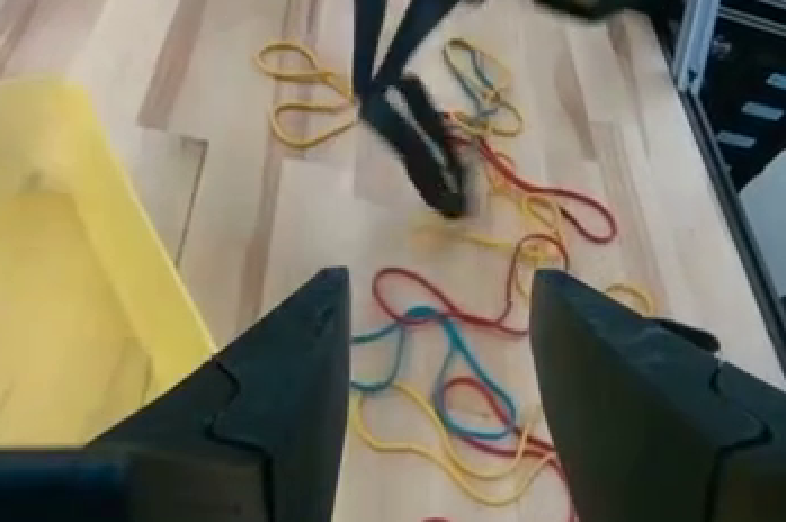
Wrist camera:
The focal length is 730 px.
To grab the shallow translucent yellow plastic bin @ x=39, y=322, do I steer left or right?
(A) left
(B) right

(A)

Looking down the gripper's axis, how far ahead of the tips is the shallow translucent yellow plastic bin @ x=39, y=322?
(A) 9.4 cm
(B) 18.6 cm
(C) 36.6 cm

(B)

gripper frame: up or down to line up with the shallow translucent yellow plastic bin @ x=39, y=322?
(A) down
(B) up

(A)

